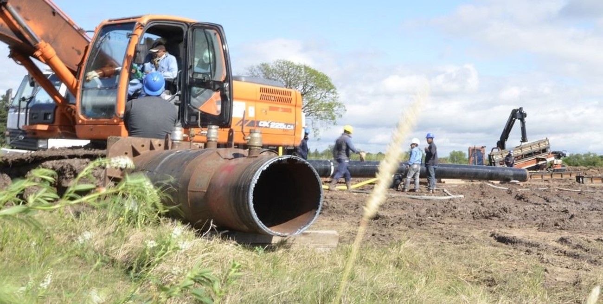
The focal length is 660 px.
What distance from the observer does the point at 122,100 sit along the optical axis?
25.2 feet

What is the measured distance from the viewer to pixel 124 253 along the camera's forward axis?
4359 millimetres

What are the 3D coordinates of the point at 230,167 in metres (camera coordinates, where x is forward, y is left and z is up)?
(5.21, 0.56, -0.12)

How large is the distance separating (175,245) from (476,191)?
1435 cm

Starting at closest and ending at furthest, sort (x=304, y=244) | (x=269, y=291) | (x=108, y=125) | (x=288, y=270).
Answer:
(x=269, y=291) < (x=288, y=270) < (x=304, y=244) < (x=108, y=125)

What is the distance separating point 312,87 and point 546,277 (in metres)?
40.5

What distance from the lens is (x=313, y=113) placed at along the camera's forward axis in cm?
4638

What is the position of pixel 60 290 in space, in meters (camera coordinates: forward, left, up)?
(3.30, 1.21, -0.70)

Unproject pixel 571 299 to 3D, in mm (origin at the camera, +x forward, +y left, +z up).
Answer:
(5676, -2330, -1274)

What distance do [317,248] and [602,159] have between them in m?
39.4

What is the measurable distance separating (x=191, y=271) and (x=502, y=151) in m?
27.1

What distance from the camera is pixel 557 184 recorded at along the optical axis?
22.9m

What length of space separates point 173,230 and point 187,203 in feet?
2.29

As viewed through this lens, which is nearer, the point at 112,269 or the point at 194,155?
the point at 112,269

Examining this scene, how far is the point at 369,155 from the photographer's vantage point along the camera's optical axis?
77.3 feet

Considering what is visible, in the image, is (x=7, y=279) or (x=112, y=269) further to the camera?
(x=112, y=269)

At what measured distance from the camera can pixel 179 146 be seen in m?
6.57

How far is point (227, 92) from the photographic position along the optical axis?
901cm

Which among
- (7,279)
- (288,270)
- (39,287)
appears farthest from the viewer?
(288,270)

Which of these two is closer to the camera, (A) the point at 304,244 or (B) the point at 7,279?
(B) the point at 7,279

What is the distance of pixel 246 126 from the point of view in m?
11.4

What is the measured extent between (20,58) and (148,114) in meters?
2.95

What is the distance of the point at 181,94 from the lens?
8477 mm
